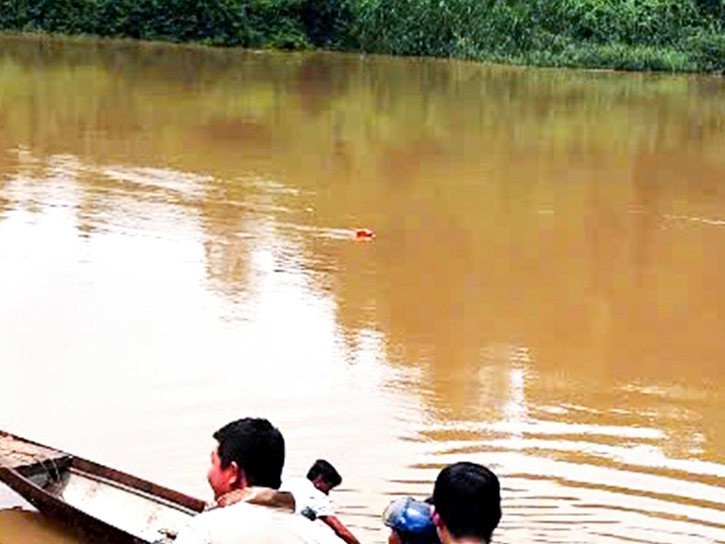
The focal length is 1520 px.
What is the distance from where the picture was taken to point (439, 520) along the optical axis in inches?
105

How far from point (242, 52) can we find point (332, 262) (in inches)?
797

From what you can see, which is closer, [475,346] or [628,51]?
[475,346]

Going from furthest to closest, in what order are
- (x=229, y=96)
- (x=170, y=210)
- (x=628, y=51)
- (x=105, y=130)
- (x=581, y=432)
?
(x=628, y=51) > (x=229, y=96) > (x=105, y=130) > (x=170, y=210) > (x=581, y=432)

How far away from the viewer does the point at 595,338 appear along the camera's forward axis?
32.9 feet

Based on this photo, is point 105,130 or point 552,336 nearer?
point 552,336

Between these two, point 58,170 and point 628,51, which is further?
point 628,51

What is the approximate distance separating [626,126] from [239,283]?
1210 centimetres

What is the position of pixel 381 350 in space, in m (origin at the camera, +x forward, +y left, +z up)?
(9.26, -0.11, -0.47)

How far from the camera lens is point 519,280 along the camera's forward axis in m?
11.6

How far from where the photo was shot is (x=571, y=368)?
30.3ft

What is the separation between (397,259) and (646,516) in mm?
5357

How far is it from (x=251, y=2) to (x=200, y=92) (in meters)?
9.98

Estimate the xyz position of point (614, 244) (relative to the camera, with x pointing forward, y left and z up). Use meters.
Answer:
(13.26, -2.13, 0.23)

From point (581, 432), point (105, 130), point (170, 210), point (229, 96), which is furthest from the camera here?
point (229, 96)

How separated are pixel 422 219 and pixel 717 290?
9.58 ft

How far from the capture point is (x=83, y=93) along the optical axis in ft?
70.5

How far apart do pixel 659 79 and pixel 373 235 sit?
19.1 meters

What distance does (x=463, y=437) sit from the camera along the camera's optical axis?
7.73 metres

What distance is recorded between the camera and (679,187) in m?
16.7

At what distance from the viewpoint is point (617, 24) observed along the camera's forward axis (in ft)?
109

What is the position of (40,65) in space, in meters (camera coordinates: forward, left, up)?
(25.13, 5.39, 3.46)

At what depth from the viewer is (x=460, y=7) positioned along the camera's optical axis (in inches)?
1311
